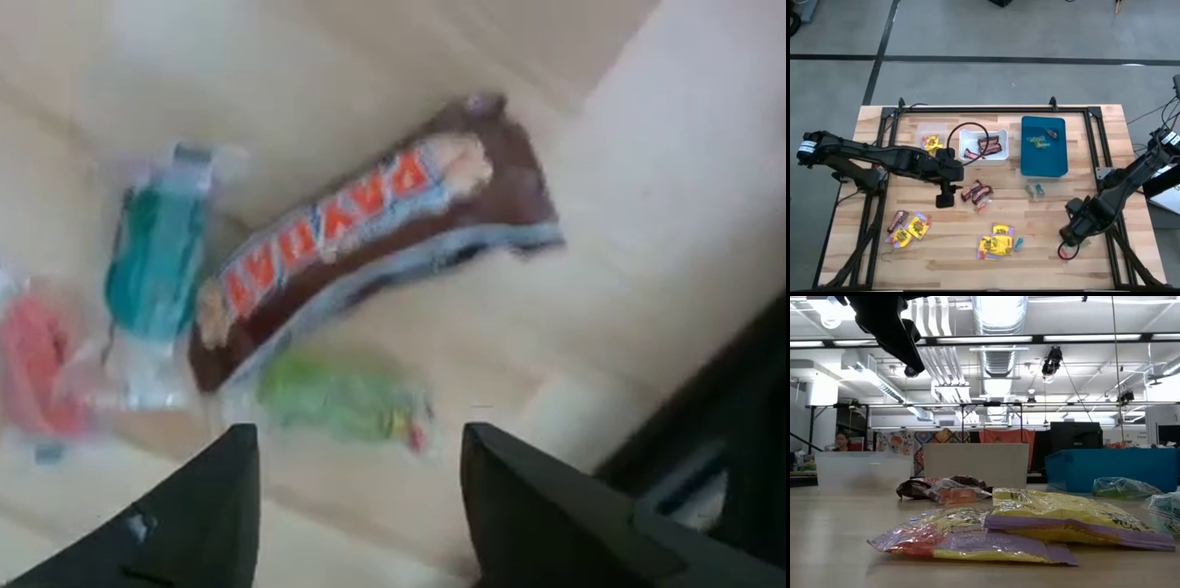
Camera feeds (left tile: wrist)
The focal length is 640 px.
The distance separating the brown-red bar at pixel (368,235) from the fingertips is five centimetres.
